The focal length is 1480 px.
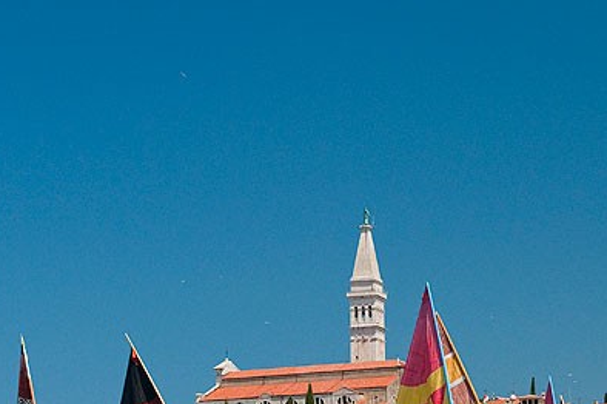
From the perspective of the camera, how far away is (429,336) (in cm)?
4428

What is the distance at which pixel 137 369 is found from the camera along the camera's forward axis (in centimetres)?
5086

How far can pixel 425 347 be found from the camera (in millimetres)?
44332

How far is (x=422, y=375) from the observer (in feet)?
145
